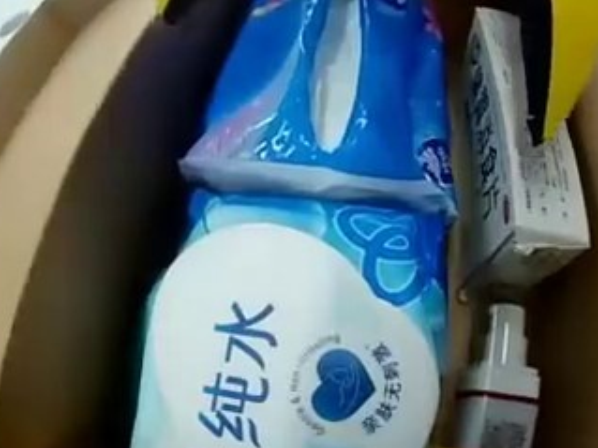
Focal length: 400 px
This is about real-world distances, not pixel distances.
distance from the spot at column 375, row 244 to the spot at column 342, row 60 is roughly 0.072 m
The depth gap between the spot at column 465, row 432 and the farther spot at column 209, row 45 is 0.035 m.
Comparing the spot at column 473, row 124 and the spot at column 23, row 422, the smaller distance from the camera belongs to the spot at column 23, row 422.
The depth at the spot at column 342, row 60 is 0.138 m.
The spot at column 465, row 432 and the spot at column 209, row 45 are 0.168 m apart.
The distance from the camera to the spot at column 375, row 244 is 0.108 m.
